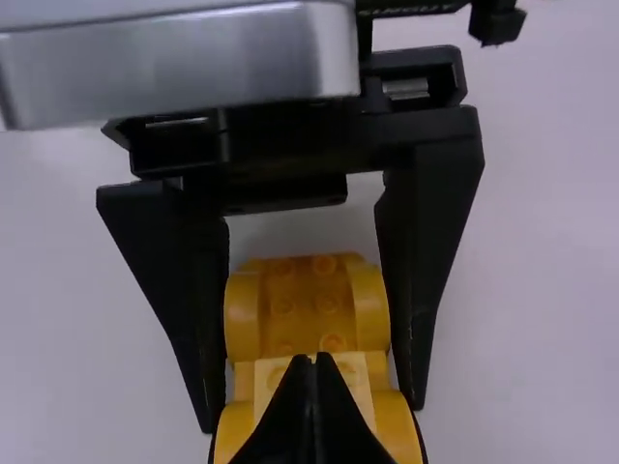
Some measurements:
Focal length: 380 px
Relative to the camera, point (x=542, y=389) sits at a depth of 5.4in.
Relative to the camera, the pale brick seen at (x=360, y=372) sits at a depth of 4.2in.
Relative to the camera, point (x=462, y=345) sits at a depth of 5.8in.
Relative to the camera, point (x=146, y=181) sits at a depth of 3.8in.
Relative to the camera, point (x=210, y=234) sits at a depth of 4.8in.
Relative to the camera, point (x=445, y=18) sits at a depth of 11.8in.
